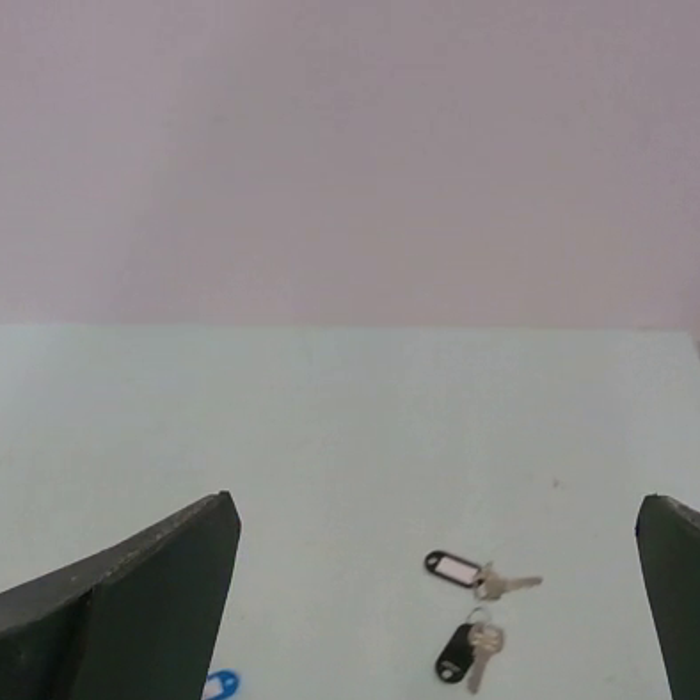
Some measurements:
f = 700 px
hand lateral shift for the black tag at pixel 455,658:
Right 1 cm
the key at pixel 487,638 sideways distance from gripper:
Right 3 cm
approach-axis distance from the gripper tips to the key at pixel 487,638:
11 cm
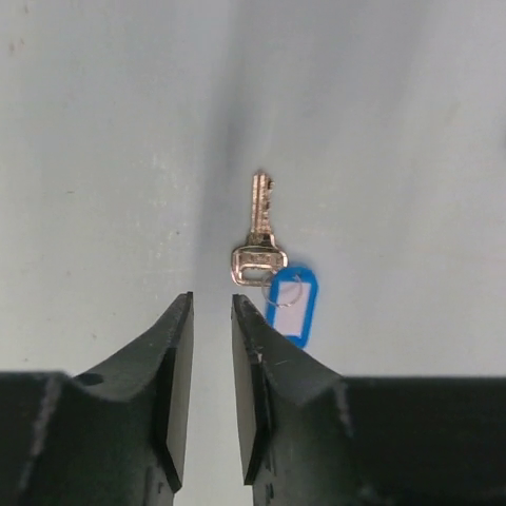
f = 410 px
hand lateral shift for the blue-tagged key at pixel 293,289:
Right 4 cm
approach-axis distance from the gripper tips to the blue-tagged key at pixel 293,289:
3 cm
